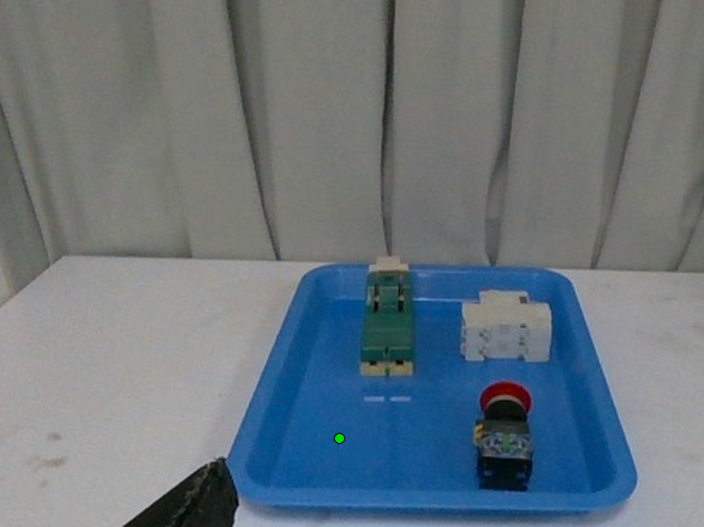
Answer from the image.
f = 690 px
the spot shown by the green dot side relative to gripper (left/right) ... Left.
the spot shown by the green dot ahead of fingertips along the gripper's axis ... 32.4 centimetres.
